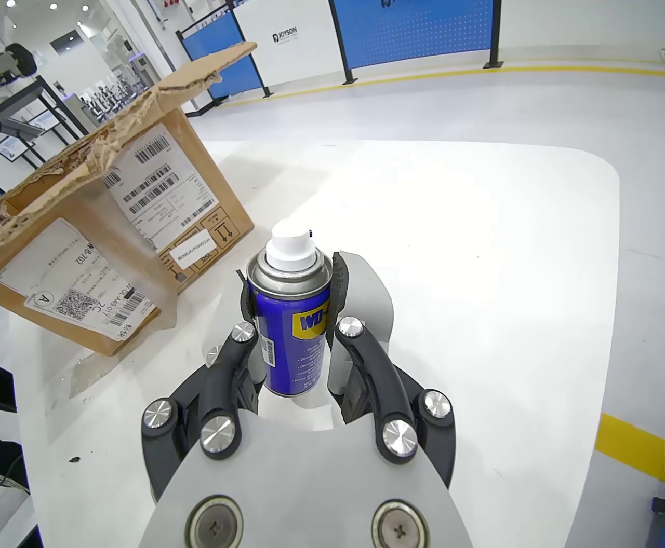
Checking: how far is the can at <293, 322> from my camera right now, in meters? 0.117
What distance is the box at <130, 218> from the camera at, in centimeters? 25.6
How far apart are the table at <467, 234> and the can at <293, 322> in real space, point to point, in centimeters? 19.8
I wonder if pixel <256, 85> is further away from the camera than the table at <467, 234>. Yes
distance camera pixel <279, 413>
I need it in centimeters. 19.1
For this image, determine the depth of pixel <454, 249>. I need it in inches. 8.8
